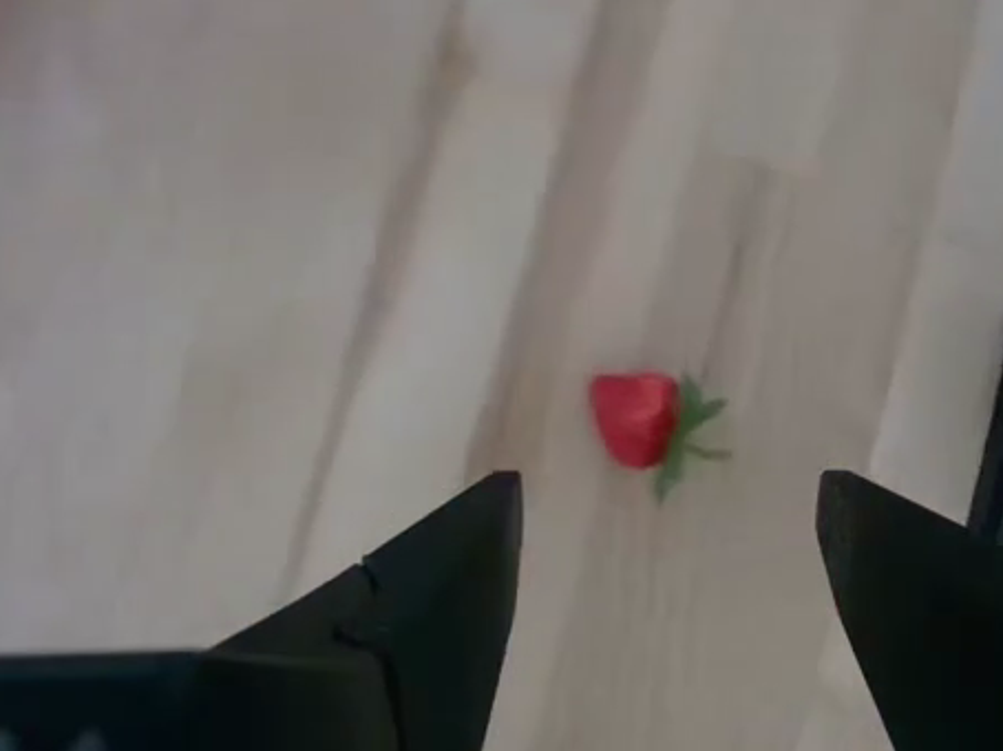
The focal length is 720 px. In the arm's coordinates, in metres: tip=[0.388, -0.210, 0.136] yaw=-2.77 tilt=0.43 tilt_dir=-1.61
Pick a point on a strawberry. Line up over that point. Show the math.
Strawberry: at (639, 418)
Going straight down, the gripper lands at: (569, 457)
Offset right in the picture ≈ 0.019 m
Offset up in the picture ≈ 0.014 m
Picture right, in the arm's axes = (cos(yaw), sin(yaw)) = (cos(-2.77), sin(-2.77)) = (-0.932, -0.363)
Picture up, in the arm's axes = (-sin(yaw), cos(yaw)) = (0.363, -0.932)
Move = offset right × picture right + offset up × picture up = 0.019 × (-0.932, -0.363) + 0.014 × (0.363, -0.932) = (-0.013, -0.020) m
Goal = tip + move = (0.388, -0.210) + (-0.013, -0.020) = (0.375, -0.230) m
Distance to move = √((-0.013)² + (-0.020)²) = 0.024 m
Lined up already (within 0.02 m)? 0.024 ≥ 0.02, so no
